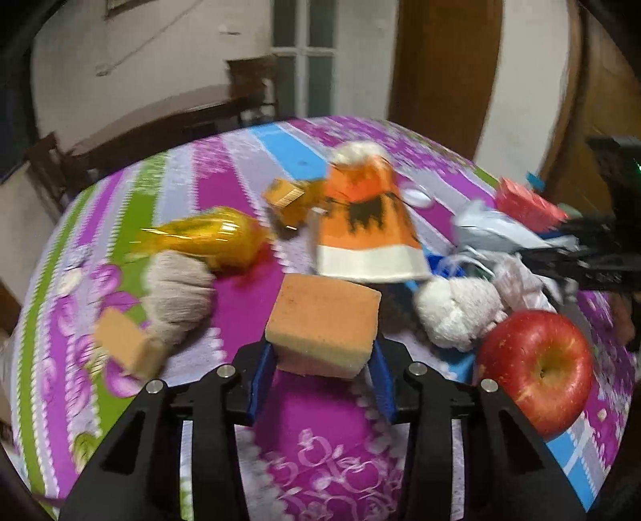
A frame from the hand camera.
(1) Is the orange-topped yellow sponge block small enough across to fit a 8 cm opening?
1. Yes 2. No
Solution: 1
